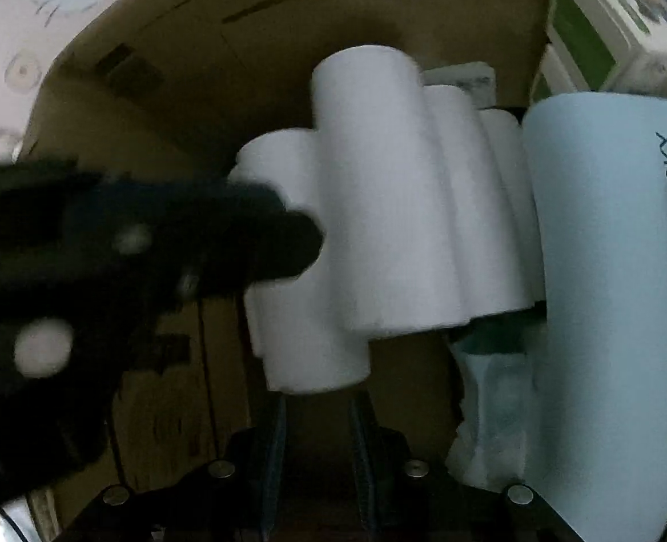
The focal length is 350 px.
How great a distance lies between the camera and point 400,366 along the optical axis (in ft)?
0.62

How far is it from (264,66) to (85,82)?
76 millimetres

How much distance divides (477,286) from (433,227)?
25 mm

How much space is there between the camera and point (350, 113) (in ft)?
0.37

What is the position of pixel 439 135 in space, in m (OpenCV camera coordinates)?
(0.039, -0.050, 0.119)

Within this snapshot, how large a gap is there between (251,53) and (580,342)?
0.15 m

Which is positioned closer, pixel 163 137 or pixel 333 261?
pixel 333 261

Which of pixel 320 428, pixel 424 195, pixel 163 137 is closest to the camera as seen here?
pixel 424 195

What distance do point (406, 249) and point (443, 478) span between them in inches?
2.49

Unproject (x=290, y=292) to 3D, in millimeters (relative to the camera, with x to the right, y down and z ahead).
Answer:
(-15, 8, 122)

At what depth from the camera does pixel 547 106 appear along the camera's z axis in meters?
0.08

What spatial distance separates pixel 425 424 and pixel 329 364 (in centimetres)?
9.9

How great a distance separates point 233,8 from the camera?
9.8 cm

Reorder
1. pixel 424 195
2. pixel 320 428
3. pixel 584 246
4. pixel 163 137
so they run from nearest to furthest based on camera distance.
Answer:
pixel 584 246 < pixel 424 195 < pixel 163 137 < pixel 320 428

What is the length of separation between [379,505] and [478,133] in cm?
12.9

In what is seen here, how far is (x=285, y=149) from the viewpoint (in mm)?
130

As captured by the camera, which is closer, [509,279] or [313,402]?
[509,279]

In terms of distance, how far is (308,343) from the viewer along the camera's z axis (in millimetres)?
120

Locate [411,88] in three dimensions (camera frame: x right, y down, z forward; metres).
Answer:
(0.029, -0.067, 0.114)

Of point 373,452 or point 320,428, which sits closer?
point 373,452

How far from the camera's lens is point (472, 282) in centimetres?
10.9

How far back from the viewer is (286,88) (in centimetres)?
14.6

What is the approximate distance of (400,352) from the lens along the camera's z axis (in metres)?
0.19
